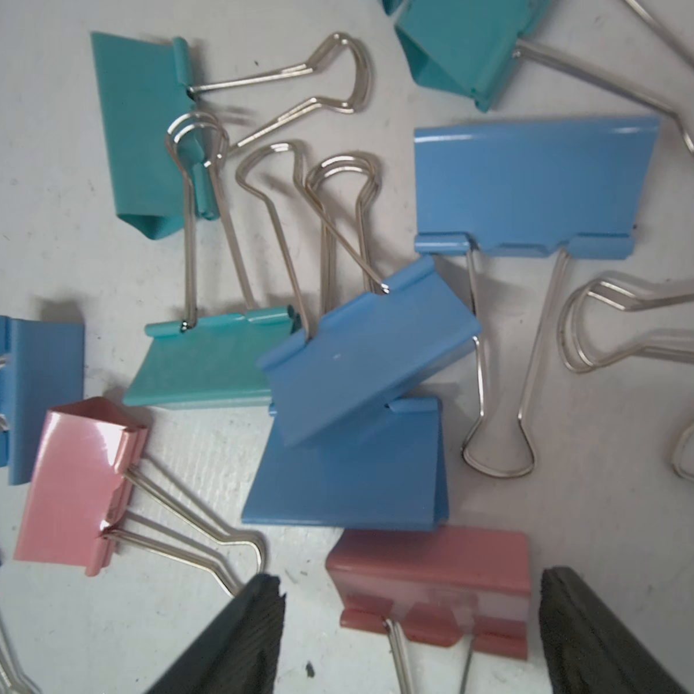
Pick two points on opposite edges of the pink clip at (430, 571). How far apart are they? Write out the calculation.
True size: about 2.8 cm
Edges: (423, 643), (435, 530)
Size in pixels = sqrt((435 - 423)^2 + (643 - 530)^2) = 114 px
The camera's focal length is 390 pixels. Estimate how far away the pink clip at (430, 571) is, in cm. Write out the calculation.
Distance from the camera = focal length * true size / size in pixels = 390 * 2.8 / 114 = 9.6 cm
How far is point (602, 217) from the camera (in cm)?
8.2
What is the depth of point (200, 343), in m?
0.11
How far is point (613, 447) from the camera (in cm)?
9.2
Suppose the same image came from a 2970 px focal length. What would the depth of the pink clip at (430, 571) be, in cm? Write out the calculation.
Distance from the camera = focal length * true size / size in pixels = 2970 * 2.8 / 114 = 72.9 cm
